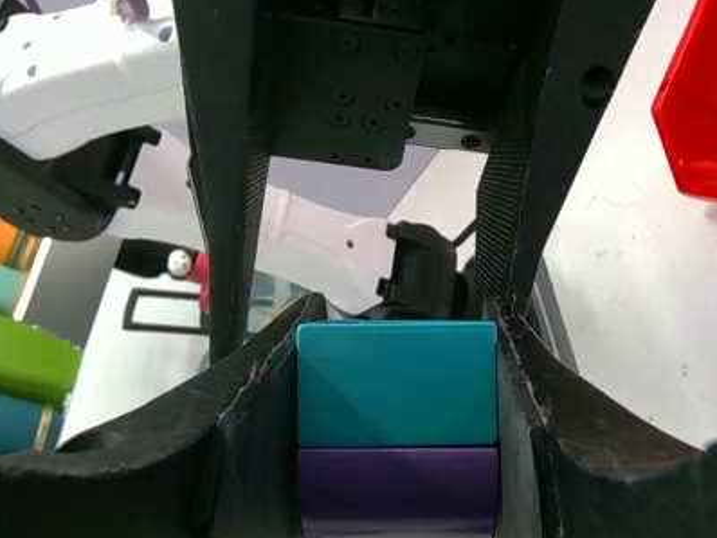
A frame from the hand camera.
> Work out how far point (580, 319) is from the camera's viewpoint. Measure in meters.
~0.547 meters
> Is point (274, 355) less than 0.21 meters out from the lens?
Yep
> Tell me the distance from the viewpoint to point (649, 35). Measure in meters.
~0.570 meters
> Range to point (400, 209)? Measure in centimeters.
~90.0 centimeters
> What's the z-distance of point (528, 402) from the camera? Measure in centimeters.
~8.7 centimeters
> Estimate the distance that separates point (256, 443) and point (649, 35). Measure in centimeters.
~58.8 centimeters
